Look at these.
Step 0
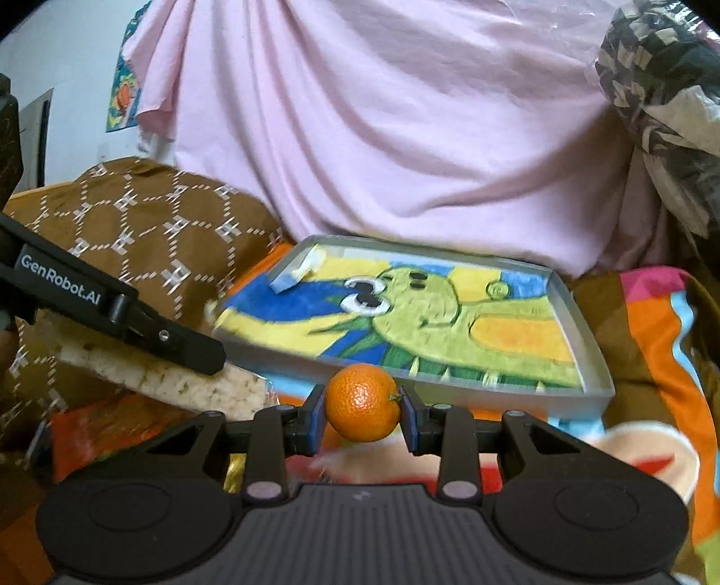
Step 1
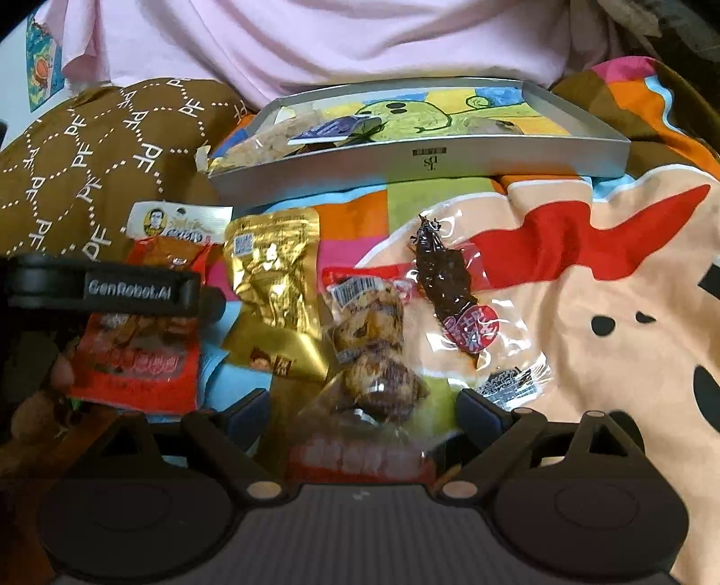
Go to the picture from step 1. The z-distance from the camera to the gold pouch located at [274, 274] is 19 cm.
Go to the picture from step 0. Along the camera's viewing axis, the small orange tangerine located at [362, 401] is 12 cm out.
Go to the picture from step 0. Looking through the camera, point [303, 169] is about 46 cm away.
